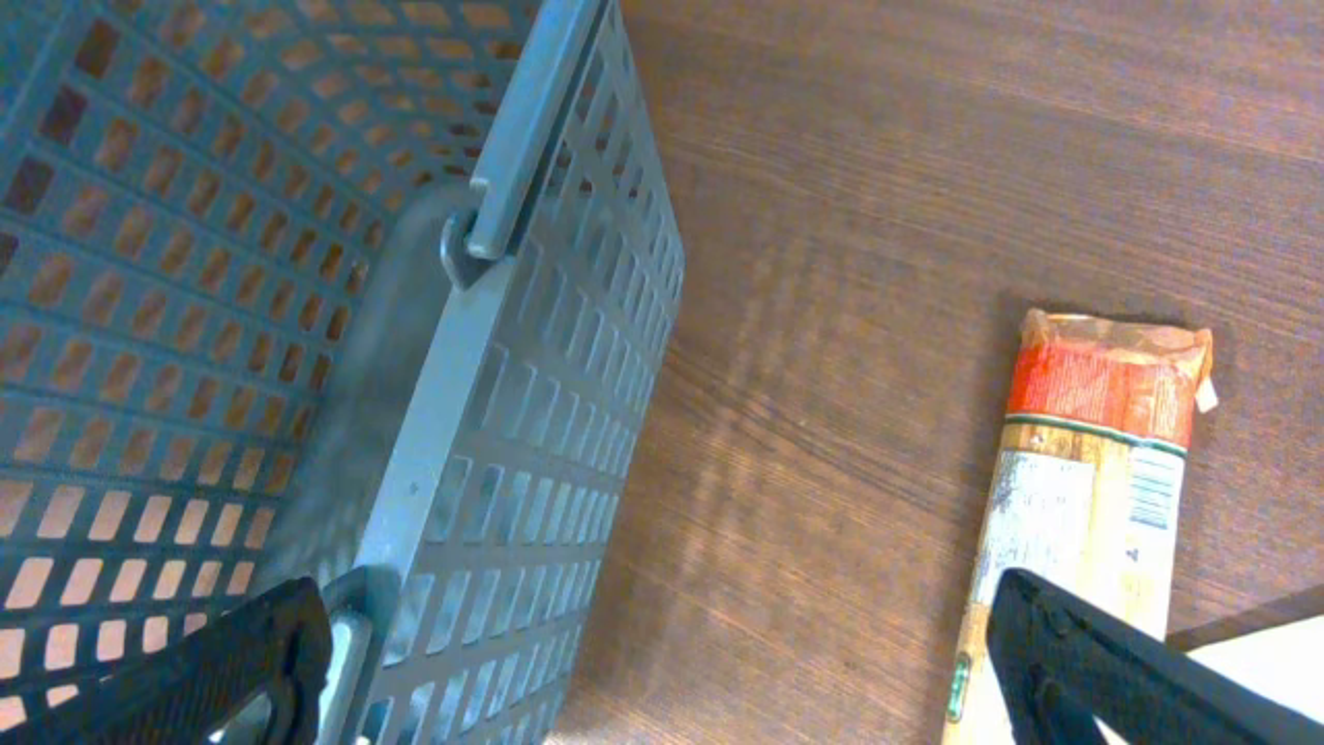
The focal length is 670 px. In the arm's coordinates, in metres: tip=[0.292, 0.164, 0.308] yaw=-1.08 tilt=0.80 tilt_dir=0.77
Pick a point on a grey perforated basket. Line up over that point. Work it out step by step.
Grey perforated basket: pixel (292, 164)
Going straight down, the gripper lands at: (814, 592)
Error right in the image ≈ -0.282 m
Error up in the image ≈ 0.243 m
Image right, in the arm's axes = (cos(yaw), sin(yaw)) = (cos(-1.08), sin(-1.08)) = (0.471, -0.882)
Image up, in the arm's axes = (-sin(yaw), cos(yaw)) = (0.882, 0.471)
Move = error right × image right + error up × image up = -0.282 × (0.471, -0.882) + 0.243 × (0.882, 0.471) = (0.082, 0.363) m
Target = tip + move = (0.292, 0.164) + (0.082, 0.363) = (0.374, 0.527) m
Length of the move = √(0.082² + 0.363²) = 0.372 m
Lined up before the move (within 0.02 m)? 0.372 ≥ 0.02, so no
